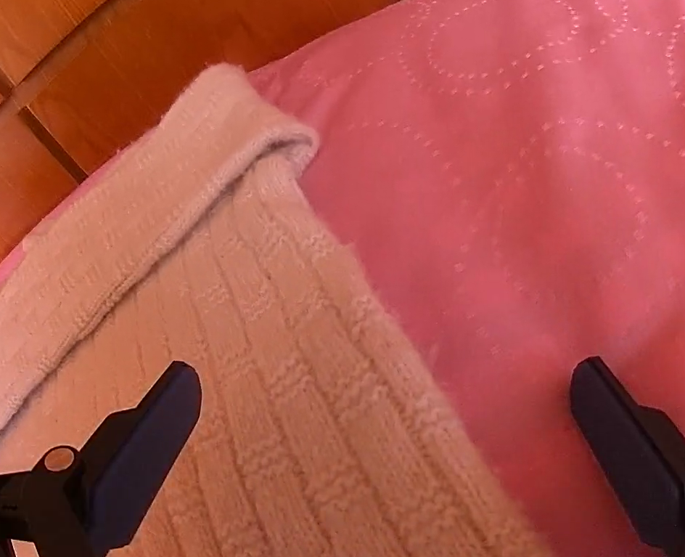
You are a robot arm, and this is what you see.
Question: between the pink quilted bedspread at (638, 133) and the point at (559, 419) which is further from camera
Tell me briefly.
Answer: It's the pink quilted bedspread at (638, 133).

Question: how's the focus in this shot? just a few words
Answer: a bit soft and grainy

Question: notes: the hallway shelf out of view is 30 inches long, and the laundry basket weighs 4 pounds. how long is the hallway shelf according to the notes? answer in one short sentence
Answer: the hallway shelf is 30 inches long.

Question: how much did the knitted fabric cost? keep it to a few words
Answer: can't tell from a photo

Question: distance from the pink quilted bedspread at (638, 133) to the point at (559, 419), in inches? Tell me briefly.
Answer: Looks like 4.7 in.

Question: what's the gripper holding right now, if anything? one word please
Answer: nothing

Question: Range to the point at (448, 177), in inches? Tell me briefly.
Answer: 7.3 in from the camera.

